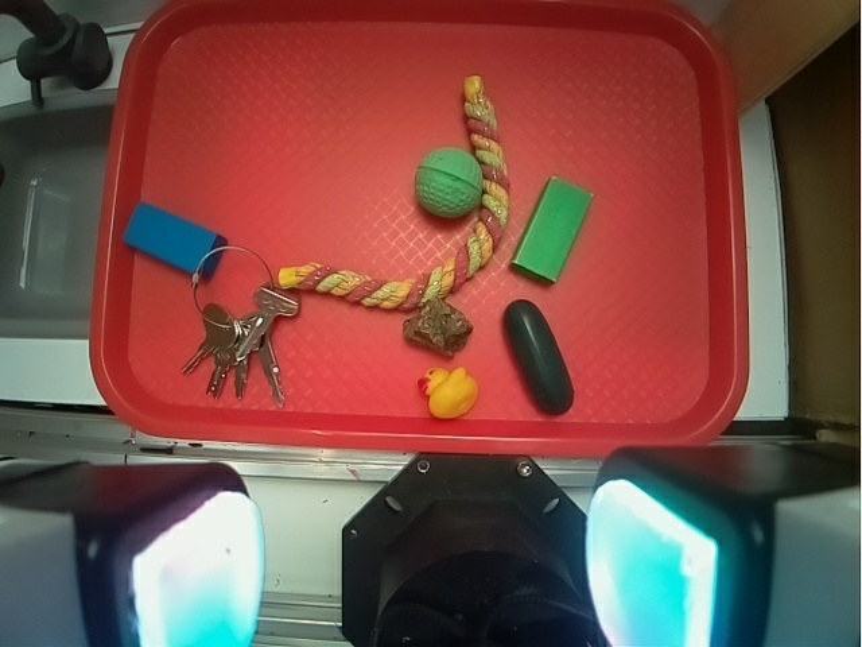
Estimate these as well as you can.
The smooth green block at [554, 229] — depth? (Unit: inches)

10.8 in

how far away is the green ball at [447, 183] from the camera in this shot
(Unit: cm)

25.5 cm

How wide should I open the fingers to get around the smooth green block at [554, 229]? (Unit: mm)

30 mm

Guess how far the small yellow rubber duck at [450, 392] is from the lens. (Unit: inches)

10.4 in

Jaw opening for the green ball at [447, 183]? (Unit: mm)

39 mm

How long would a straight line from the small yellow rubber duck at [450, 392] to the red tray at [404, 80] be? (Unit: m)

0.209 m

